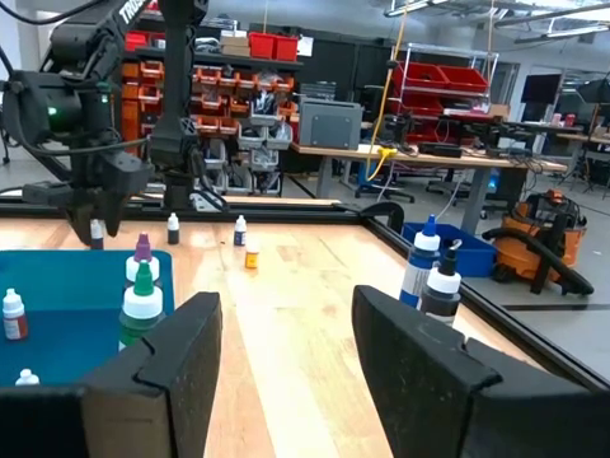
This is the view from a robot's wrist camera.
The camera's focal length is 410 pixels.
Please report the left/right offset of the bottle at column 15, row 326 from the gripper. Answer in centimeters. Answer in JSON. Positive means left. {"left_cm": 22.8}
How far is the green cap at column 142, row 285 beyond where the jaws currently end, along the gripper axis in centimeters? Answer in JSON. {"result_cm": 16.7}
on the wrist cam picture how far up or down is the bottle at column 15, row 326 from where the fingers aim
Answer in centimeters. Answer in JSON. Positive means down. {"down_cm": 16.2}
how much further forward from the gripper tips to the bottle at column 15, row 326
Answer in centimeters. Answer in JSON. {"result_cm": 23.1}
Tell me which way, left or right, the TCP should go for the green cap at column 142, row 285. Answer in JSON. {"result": "left"}
